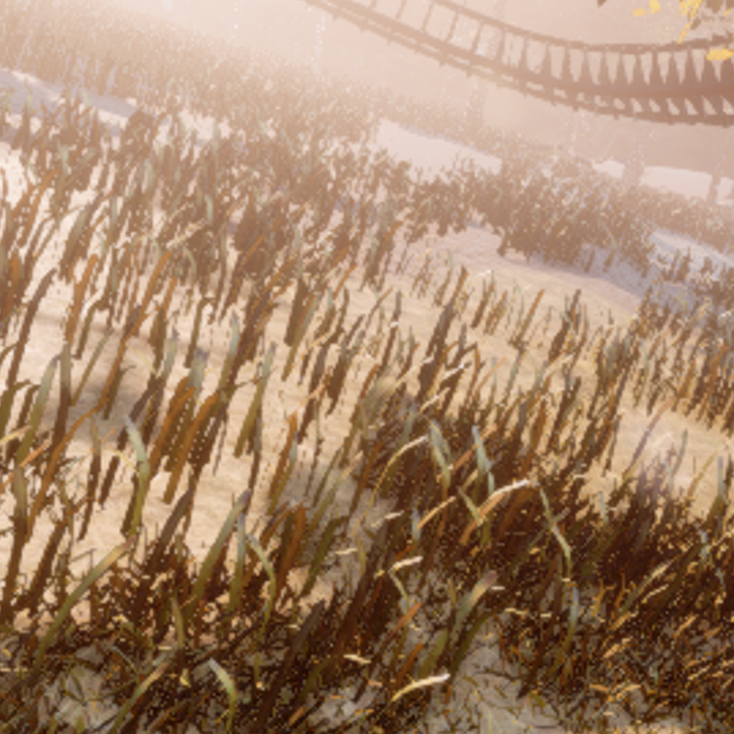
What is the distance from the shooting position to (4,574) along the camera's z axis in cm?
650

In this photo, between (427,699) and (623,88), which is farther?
(623,88)

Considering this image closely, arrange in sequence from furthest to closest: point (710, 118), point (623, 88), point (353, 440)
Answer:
point (623, 88)
point (710, 118)
point (353, 440)

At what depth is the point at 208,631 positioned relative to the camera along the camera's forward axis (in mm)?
6395

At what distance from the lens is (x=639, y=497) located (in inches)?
327

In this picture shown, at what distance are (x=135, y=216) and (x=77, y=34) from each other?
19055 mm

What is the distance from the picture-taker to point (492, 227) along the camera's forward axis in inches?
927

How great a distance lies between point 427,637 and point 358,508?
1.62 m

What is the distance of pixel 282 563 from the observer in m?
6.38

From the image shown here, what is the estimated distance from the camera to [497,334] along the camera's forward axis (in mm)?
14651

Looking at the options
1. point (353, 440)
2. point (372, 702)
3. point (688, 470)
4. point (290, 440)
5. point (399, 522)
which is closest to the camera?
point (372, 702)

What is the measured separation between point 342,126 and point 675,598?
25.6 metres

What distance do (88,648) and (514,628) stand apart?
9.98ft

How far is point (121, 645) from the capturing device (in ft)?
19.8

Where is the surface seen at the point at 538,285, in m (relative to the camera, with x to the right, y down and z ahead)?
(3.78, -1.81, 18.64)

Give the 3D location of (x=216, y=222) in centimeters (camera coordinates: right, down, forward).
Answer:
(-207, -219, 1345)

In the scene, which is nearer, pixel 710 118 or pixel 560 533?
pixel 560 533

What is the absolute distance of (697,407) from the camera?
1424cm

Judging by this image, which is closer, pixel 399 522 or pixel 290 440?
pixel 399 522

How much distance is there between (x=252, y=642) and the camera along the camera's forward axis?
594 centimetres

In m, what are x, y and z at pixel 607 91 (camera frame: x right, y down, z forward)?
(7.17, -8.28, 24.58)

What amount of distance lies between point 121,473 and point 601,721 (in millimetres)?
4282

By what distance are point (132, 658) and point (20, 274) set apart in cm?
490
